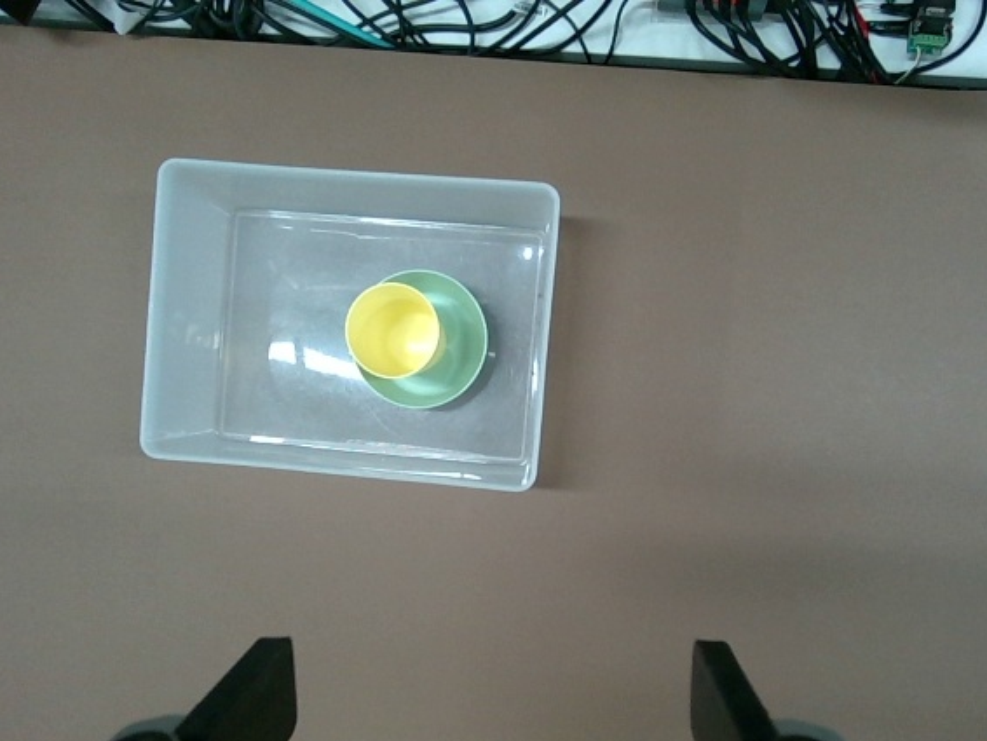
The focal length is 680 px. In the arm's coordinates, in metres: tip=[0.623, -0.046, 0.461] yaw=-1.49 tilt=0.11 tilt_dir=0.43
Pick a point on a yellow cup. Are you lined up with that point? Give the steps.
Yellow cup: pixel (393, 326)
Going straight down, the gripper lands at: (544, 498)
Error right in the image ≈ -0.123 m
Error up in the image ≈ 0.152 m
Image right, in the arm's axes = (cos(yaw), sin(yaw)) = (cos(-1.49), sin(-1.49)) = (0.081, -0.997)
Image up, in the arm's axes = (-sin(yaw), cos(yaw)) = (0.997, 0.081)
Move = error right · image right + error up · image up = -0.123 · (0.081, -0.997) + 0.152 · (0.997, 0.081) = (0.142, 0.135) m
Target = tip + move = (0.623, -0.046) + (0.142, 0.135) = (0.765, 0.089) m
Distance to move = √(0.142² + 0.135²) = 0.196 m
Lined up (within 0.02 m)? 0.196 ≥ 0.02, so no
